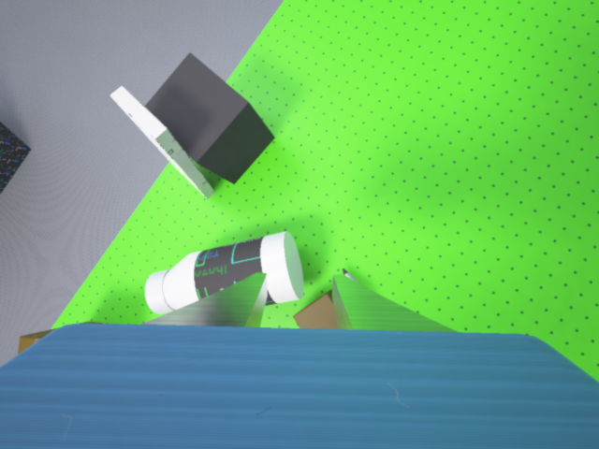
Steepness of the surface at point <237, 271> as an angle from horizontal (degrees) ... 6°
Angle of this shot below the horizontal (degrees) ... 77°
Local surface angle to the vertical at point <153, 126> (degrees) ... 76°
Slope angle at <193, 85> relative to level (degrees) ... 0°
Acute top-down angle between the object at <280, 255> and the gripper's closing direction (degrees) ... 13°
